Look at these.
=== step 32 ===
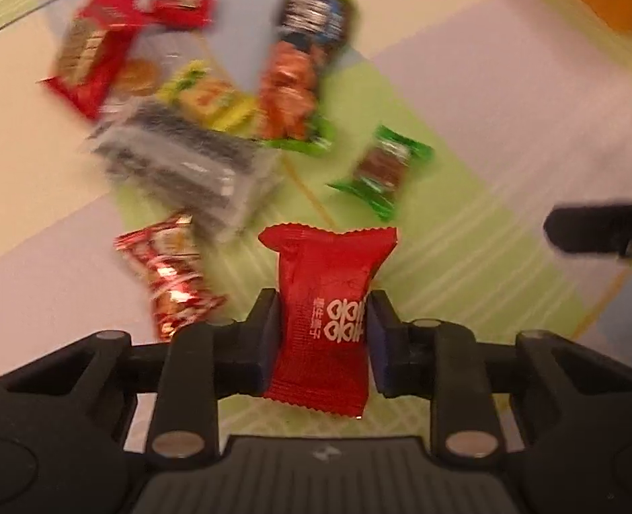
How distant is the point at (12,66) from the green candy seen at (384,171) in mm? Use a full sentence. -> Between the green candy seen at (384,171) and the point at (12,66), the distance is 234 millimetres.
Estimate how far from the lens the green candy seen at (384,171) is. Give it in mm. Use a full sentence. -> The green candy seen at (384,171) has a depth from the camera of 207 millimetres.
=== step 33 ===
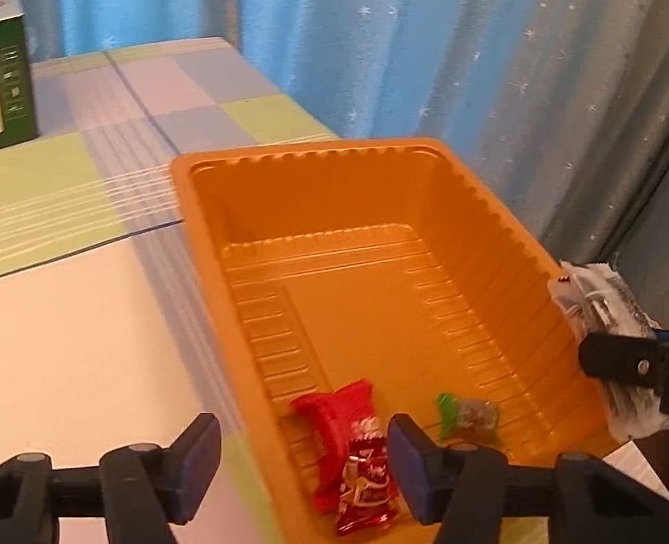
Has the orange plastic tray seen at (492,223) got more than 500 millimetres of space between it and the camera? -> no
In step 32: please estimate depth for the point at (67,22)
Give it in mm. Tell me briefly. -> The point at (67,22) is at a depth of 266 millimetres.
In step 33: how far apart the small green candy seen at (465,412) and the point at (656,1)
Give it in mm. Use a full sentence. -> The small green candy seen at (465,412) and the point at (656,1) sit about 1043 millimetres from each other.
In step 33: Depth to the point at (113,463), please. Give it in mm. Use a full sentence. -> From where the picture was taken, the point at (113,463) is about 86 millimetres away.
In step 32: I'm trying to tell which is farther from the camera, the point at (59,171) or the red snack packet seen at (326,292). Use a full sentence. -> Given the point at (59,171) and the red snack packet seen at (326,292), the farther one from the lens is the point at (59,171).
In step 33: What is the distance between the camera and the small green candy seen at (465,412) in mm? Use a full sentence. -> The photo places the small green candy seen at (465,412) at a depth of 276 millimetres.
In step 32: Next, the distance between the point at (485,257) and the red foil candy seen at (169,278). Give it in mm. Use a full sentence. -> The straight-line distance between the point at (485,257) and the red foil candy seen at (169,278) is 130 millimetres.
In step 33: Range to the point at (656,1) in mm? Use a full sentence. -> The point at (656,1) appears at a camera distance of 816 millimetres.
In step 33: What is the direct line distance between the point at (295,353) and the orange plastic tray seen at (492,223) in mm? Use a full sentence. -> The distance of the point at (295,353) from the orange plastic tray seen at (492,223) is about 161 millimetres.
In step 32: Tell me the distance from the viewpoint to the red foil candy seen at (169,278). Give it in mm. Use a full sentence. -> The range from the camera to the red foil candy seen at (169,278) is 185 millimetres.
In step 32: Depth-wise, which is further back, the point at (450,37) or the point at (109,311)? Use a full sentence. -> Checking the point at (450,37) against the point at (109,311), the farther from the camera turns out to be the point at (450,37).
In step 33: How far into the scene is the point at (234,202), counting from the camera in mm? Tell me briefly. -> The depth at the point at (234,202) is 345 millimetres.
